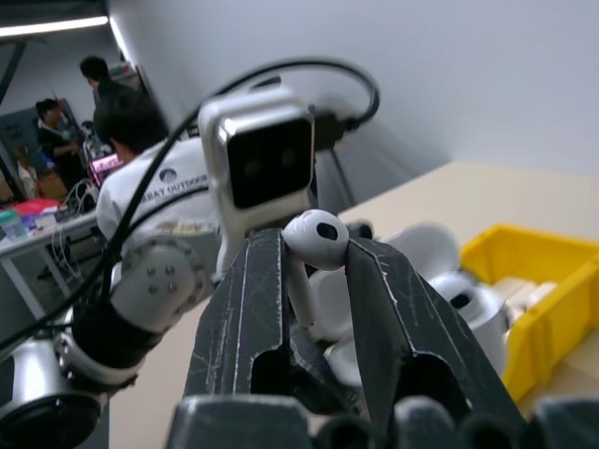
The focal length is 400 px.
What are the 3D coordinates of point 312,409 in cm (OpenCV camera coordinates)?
(0.5, 8.1, 17.6)

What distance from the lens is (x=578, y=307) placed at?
33.5 centimetres

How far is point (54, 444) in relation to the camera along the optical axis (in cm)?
26.9

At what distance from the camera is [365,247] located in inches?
3.49

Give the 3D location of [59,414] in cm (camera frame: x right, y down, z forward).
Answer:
(-16.2, 12.8, 26.3)

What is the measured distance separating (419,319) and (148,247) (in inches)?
8.95

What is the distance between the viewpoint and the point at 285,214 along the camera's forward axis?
20.1 centimetres

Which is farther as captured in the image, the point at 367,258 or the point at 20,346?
the point at 20,346

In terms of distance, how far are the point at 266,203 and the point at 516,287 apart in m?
0.337

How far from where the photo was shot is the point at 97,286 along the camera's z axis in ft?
0.893

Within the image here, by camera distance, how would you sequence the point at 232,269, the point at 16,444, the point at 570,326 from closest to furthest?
the point at 232,269 → the point at 16,444 → the point at 570,326

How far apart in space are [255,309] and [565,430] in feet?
0.140

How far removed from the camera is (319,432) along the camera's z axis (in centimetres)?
5.0

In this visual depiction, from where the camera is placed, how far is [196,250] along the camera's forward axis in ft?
0.866

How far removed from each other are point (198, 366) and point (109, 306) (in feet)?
0.796

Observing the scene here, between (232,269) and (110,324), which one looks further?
(110,324)

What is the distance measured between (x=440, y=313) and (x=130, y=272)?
239 mm

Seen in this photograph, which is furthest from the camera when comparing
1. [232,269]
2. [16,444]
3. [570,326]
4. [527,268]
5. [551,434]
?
[527,268]

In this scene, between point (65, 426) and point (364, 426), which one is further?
point (65, 426)

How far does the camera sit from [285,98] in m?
0.184

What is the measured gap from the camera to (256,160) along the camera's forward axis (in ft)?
0.591

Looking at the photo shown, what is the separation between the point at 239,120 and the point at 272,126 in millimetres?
15

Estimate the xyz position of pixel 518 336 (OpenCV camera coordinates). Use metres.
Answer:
(0.161, 0.082, 0.299)
